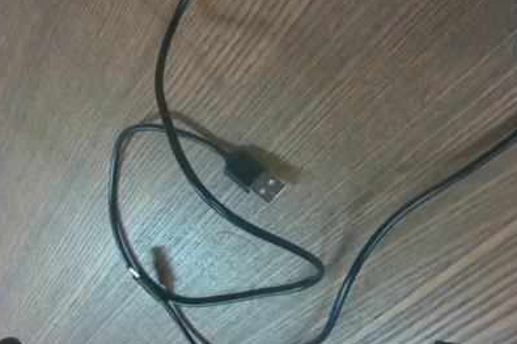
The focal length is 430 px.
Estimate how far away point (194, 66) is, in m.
0.203
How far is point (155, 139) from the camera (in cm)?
22.4
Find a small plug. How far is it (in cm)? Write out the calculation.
Pixel: (245, 170)
Opposite edges: (231, 158), (276, 198)
Span in the image = √((276 - 231)² + (198 - 158)²) = 60 px
Real span ≈ 2.9 cm
Depth = focal length × real span / span in the image = 430 × 2.9 / 60 = 20.8 cm
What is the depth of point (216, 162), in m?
0.213
